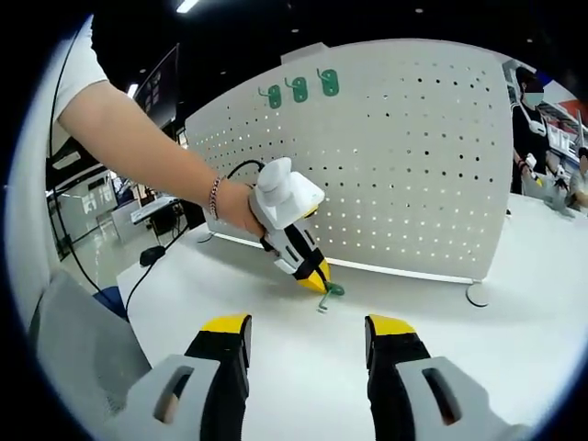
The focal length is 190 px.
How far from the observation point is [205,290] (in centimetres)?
32.8

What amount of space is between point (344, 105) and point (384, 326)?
0.27 meters

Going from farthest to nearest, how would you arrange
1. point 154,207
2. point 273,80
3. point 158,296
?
point 154,207
point 158,296
point 273,80

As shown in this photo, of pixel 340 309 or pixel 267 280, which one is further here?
pixel 267 280

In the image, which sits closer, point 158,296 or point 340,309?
point 340,309

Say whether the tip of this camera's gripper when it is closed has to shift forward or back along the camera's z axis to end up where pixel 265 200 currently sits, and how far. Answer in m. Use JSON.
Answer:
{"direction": "forward", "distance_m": 0.090}

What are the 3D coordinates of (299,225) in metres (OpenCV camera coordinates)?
(-0.008, 0.000, 0.289)

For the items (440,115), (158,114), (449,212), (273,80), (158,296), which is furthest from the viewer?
(158,114)

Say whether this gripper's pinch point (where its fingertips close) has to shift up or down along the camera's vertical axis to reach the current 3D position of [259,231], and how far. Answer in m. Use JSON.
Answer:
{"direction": "up", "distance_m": 0.048}

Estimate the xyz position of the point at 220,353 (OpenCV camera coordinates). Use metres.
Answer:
(-0.036, 0.054, 0.064)

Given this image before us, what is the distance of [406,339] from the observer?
72 mm

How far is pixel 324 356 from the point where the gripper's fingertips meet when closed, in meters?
0.12

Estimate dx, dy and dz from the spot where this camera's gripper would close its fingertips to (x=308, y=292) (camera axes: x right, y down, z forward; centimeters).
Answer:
(-0.5, 5.4, 17.7)

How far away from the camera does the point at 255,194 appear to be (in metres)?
0.23

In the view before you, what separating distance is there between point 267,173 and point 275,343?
0.693ft

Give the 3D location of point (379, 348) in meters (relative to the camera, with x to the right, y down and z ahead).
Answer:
(0.034, 0.055, 0.070)

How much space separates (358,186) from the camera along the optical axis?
0.930 feet

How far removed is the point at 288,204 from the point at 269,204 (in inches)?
0.83

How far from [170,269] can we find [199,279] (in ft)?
0.42

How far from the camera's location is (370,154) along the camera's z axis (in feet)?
0.83

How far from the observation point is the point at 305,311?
267 mm

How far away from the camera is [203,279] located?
0.36 metres

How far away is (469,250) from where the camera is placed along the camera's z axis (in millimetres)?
221

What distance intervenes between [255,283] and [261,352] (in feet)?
0.49

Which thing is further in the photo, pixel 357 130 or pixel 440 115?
pixel 357 130

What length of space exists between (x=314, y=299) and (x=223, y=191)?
0.21m

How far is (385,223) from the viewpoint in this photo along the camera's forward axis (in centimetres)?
28.5
